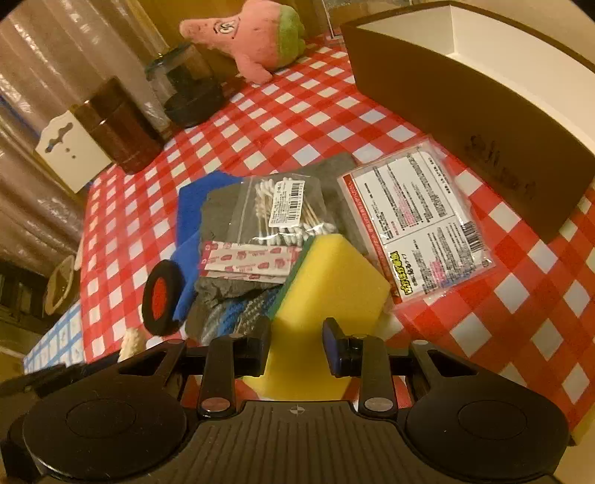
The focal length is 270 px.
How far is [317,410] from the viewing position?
0.056 metres

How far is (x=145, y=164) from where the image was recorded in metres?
0.466

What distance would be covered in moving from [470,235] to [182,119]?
1.681 ft

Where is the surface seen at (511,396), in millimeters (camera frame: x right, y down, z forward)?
(56, 36, 49)

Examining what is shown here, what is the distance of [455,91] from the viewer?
0.190 metres

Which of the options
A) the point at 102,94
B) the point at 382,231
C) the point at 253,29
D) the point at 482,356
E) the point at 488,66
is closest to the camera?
the point at 482,356

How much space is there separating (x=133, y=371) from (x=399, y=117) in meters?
0.375

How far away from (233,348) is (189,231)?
248 mm

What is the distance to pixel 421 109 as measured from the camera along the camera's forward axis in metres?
0.260

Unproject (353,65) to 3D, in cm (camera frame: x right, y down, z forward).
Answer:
(8.1, -27.2, 31.7)

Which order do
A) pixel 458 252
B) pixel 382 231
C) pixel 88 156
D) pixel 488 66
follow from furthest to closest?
1. pixel 88 156
2. pixel 488 66
3. pixel 382 231
4. pixel 458 252

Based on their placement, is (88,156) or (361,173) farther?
(88,156)

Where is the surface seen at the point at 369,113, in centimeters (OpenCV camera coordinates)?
(9.9, -19.7, 33.3)

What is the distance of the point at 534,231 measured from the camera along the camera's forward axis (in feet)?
0.630

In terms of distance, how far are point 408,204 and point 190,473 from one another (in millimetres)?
244

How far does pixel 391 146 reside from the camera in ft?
0.958

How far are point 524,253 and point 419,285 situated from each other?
11.2 centimetres

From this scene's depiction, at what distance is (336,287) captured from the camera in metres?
0.149

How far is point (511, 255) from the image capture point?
195 mm

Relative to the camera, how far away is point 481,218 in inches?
8.66

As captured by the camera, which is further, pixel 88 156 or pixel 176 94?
pixel 88 156

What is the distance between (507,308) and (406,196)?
13.5cm
